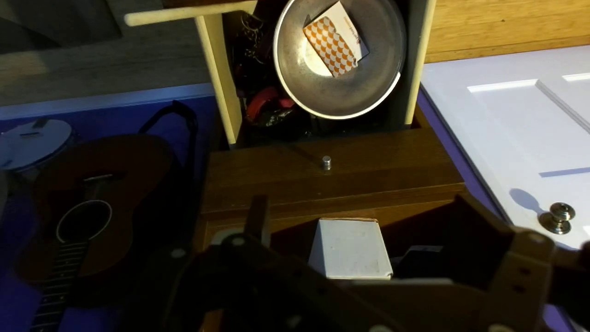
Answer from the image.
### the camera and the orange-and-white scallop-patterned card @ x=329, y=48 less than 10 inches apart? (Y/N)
N

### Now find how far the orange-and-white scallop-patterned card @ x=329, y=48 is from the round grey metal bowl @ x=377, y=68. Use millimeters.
Approx. 82 millimeters

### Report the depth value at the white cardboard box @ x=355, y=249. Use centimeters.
Approx. 41.9 centimeters

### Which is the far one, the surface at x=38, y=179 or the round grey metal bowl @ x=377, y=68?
The surface at x=38, y=179

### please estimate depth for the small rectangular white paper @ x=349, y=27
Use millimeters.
Approx. 525 millimeters

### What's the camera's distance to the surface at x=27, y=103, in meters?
Approx. 1.514 meters

